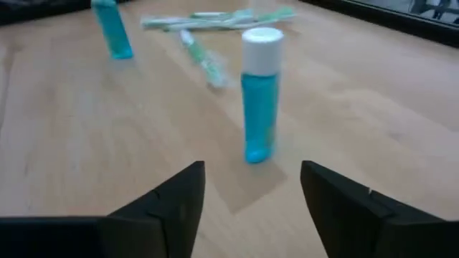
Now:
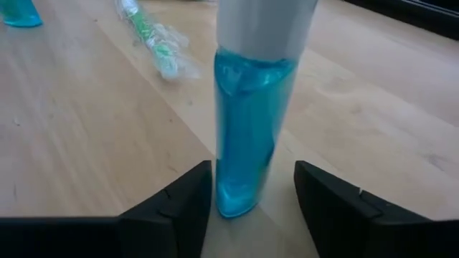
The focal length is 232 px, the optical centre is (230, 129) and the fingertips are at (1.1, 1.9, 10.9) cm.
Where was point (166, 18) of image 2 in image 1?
[212, 45]
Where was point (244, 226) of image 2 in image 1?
[261, 169]
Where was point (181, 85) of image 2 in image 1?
[225, 91]
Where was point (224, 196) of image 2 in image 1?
[248, 151]
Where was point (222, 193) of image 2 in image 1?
[247, 149]
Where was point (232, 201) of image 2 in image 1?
[252, 153]
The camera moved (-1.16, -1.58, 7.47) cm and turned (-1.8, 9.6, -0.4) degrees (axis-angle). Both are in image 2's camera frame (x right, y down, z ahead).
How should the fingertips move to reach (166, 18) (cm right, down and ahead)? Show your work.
Same point in image 1: (212, 45)
Lens distortion: small
Corrected for the turn = (212, 45) rotated by (1.8, -9.6, 0.4) degrees = (172, 34)
Shift in y = 34 - 18 = 16 px
Pixels from centre = 34 - 129 = -95 px
Depth = (focal length * move down - pixels from centre * move ahead) / shift = (232 * (-1.58) - (-95) * 7.47) / 16 = (-366.56 - (-709.65)) / 16 = 343.09 / 16 = 21.4 cm
Right of the camera = (x - centre x) * depth / focal length = (166 - 230) * 21.4 / 232 = -5.9 cm
Down from the camera = (y - centre y) * depth / focal length = (18 - 129) * 21.4 / 232 = -10.2 cm
From the fingertips = (right, down, depth) - fingertips = (-5.9, -10.2, 21.4) - (1.1, 1.9, 10.9) = (-7.0, -12.1, 10.5) cm
If I closed now, would that point be between the fingertips? no
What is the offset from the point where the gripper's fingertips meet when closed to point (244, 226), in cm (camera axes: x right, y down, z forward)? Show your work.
Same point in image 1: (261, 169)
Lens distortion: small
Corrected for the turn = (261, 169) rotated by (1.8, -9.6, 0.4) degrees = (222, 161)
Shift in y = 161 - 226 = -65 px
Pixels from centre = 161 - 129 = 32 px
Depth = (focal length * move down - pixels from centre * move ahead) / shift = (232 * (-1.58) - 32 * 7.47) / (-65) = (-366.56 - 239.04) / (-65) = -605.6 / (-65) = 9.3 cm
Right of the camera = (x - centre x) * depth / focal length = (244 - 230) * 9.3 / 232 = 0.6 cm
Down from the camera = (y - centre y) * depth / focal length = (226 - 129) * 9.3 / 232 = 3.9 cm
From the fingertips = (right, down, depth) - fingertips = (0.6, 3.9, 9.3) - (1.1, 1.9, 10.9) = (-0.5, 2.0, -1.6) cm
If I closed now, would that point be between the fingertips? maybe
